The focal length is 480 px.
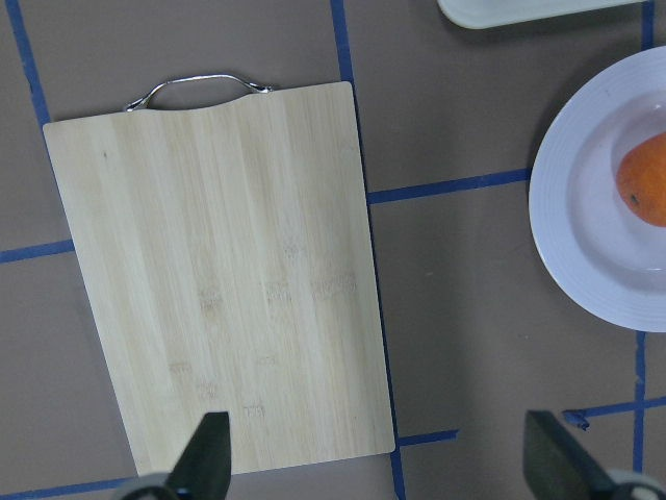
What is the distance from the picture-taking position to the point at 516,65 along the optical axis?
0.38 metres

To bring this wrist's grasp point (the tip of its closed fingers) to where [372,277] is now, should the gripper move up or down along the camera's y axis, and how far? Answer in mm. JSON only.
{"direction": "up", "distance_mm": 34}

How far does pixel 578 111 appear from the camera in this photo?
14.47 inches

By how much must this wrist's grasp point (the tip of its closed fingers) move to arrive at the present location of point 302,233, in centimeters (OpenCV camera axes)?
(-4.1, -7.1, 23.8)

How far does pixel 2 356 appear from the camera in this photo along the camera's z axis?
1.397ft

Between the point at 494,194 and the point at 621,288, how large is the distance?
13.7 centimetres

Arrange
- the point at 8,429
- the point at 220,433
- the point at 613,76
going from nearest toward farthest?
1. the point at 220,433
2. the point at 613,76
3. the point at 8,429

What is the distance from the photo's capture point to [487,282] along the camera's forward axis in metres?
0.43

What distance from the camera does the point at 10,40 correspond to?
362 millimetres

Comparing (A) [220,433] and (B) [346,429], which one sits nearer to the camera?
(A) [220,433]

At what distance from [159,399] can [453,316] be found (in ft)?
0.90

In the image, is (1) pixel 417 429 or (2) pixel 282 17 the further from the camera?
(1) pixel 417 429

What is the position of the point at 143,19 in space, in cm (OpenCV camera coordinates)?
(-14.7, -17.3, 36.2)

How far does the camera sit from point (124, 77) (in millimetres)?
371

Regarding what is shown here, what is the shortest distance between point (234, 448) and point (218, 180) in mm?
246

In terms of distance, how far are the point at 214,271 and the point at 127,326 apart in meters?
0.09

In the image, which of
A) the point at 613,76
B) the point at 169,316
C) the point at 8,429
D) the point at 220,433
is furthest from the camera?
the point at 8,429

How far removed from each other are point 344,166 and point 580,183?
19.5cm

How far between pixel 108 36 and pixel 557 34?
347 mm

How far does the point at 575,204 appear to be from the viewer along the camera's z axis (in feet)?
1.31

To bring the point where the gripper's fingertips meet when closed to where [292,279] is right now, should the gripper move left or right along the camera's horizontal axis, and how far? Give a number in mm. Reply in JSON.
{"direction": "left", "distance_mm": 50}

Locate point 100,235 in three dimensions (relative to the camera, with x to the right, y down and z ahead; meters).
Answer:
(-0.194, -0.011, 0.393)

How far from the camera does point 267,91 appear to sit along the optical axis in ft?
1.23

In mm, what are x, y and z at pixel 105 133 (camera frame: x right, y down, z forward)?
(-180, -90, 374)

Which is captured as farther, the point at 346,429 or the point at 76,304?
the point at 346,429

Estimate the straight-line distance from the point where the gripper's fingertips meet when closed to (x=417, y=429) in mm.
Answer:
326

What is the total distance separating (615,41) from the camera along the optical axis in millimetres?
383
